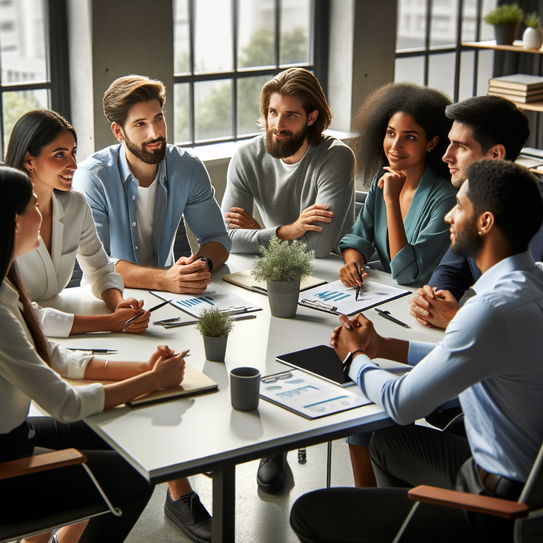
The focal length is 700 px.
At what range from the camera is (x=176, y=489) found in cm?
245

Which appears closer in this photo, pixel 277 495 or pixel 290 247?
pixel 290 247

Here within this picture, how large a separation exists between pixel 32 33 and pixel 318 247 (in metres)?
2.22

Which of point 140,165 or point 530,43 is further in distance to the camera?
point 530,43

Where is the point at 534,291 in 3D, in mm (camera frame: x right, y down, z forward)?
(576, 44, 1542)

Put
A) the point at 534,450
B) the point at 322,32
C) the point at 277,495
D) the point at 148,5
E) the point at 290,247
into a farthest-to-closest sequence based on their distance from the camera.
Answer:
1. the point at 322,32
2. the point at 148,5
3. the point at 277,495
4. the point at 290,247
5. the point at 534,450

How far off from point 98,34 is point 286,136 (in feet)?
4.58

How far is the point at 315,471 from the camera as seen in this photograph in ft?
9.26

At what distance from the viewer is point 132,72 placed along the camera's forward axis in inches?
162

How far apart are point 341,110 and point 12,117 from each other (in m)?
2.41

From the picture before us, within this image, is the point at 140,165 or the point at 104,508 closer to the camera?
the point at 104,508

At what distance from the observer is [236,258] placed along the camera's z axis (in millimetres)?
2996

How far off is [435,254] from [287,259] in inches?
28.6

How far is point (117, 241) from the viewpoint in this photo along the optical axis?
2.97m

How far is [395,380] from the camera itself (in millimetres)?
1644

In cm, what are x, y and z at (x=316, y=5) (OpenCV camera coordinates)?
(33, -196, 518)

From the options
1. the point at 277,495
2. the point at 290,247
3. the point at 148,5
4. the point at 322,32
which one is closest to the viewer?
the point at 290,247

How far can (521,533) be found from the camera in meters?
1.42

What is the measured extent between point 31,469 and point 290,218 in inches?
81.3

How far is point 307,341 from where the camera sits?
2082 mm

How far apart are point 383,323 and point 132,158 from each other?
1359 millimetres

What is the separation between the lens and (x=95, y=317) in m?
2.15

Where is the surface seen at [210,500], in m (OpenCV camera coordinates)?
(-0.23, 0.86, 2.64)
